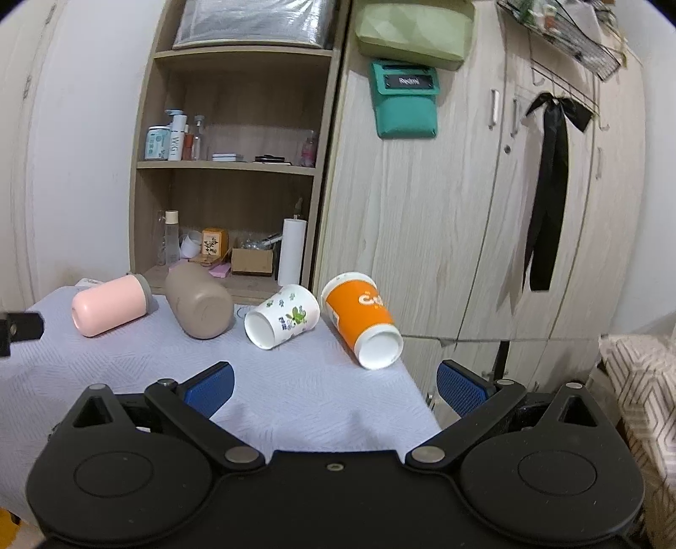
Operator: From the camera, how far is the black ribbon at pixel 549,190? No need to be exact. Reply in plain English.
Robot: In this image, the depth of the black ribbon at pixel 549,190 is roughly 53 centimetres.
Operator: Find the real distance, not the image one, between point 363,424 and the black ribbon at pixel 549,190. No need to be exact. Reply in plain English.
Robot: The actual distance between point 363,424 and the black ribbon at pixel 549,190 is close to 61 centimetres.
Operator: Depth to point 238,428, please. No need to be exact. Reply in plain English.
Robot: Looking through the camera, point 238,428 is about 24 centimetres away.
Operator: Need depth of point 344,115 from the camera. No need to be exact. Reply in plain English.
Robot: From the viewpoint of this photo, point 344,115 is 57 centimetres away.
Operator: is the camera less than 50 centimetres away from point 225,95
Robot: no
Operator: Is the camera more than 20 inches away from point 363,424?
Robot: no
